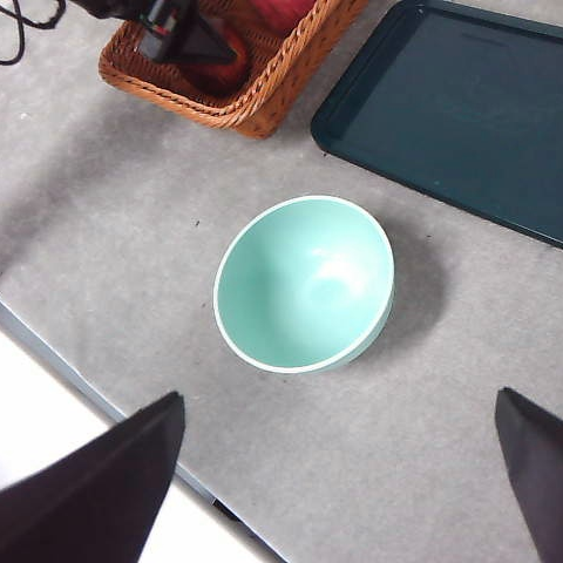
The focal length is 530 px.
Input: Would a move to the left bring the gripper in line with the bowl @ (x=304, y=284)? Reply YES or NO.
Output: YES
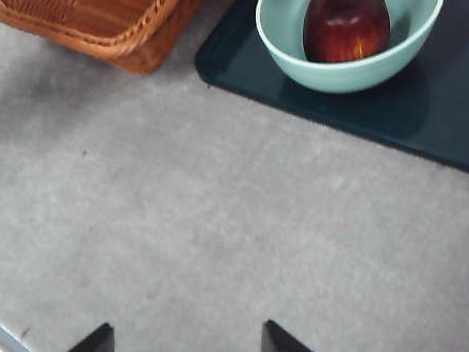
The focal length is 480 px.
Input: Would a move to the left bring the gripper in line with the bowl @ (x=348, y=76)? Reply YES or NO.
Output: NO
